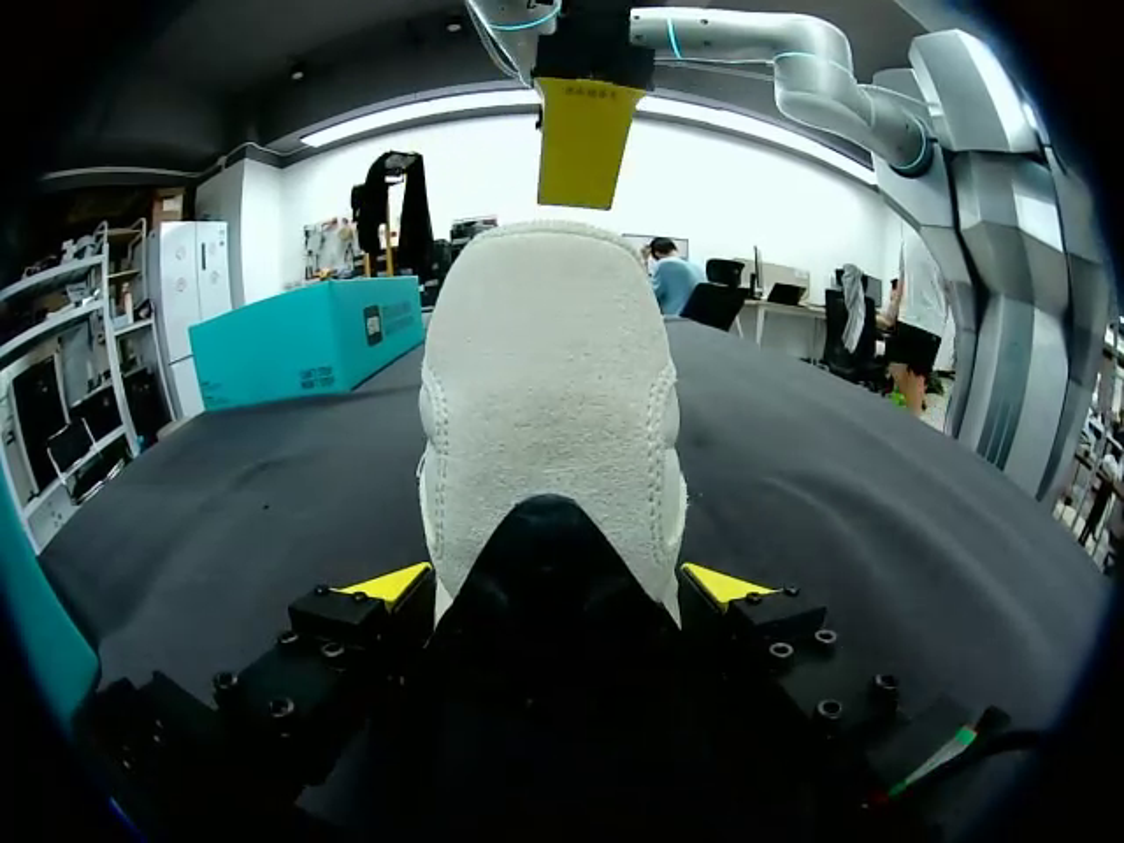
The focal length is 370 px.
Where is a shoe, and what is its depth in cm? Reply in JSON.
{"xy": [548, 404], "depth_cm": 7.5}
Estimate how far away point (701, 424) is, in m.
0.278
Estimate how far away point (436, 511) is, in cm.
7.9
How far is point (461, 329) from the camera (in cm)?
7.5
